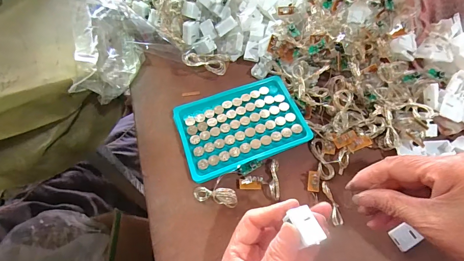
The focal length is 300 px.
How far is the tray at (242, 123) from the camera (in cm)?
33.0
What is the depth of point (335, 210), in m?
0.279
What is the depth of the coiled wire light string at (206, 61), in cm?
35.8
